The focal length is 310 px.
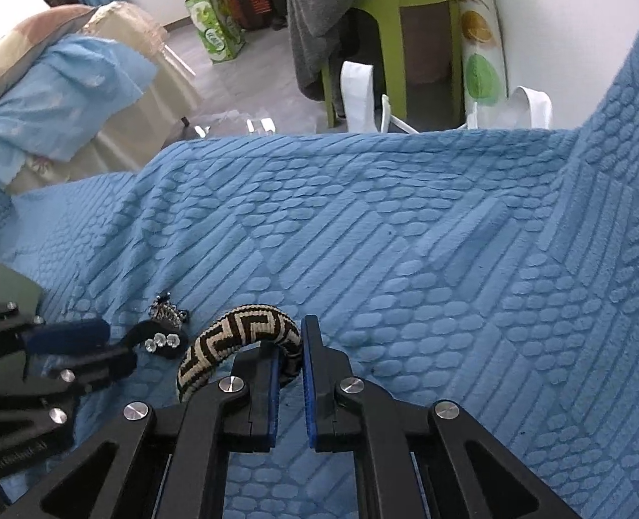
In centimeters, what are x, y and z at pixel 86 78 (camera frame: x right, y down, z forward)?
(-45.8, -36.4, 40.3)

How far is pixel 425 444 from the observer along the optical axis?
0.067m

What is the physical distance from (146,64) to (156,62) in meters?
0.086

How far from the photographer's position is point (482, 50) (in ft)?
1.414

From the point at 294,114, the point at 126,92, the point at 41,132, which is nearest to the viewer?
the point at 41,132

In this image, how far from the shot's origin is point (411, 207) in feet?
0.563

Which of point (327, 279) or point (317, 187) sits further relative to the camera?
point (317, 187)

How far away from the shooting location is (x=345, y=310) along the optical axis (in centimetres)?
15.4

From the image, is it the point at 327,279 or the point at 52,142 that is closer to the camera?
the point at 327,279

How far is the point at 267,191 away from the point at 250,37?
149.8 centimetres

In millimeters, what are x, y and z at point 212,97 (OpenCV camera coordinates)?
(-399, -622, 1006)

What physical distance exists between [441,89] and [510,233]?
2.754ft

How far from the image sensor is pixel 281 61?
1028 millimetres

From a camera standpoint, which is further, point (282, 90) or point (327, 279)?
point (282, 90)

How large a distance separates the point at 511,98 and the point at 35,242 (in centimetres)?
54.1

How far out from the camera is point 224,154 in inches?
8.25

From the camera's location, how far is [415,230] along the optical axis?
166 millimetres

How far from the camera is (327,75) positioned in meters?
0.639

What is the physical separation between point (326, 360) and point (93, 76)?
2.234 ft

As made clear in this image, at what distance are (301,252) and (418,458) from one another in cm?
12.4

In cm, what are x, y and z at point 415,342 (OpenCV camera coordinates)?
(4.8, 4.0, 14.2)

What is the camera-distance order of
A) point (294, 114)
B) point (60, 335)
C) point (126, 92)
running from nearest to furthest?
point (60, 335)
point (126, 92)
point (294, 114)

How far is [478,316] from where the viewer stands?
142 millimetres
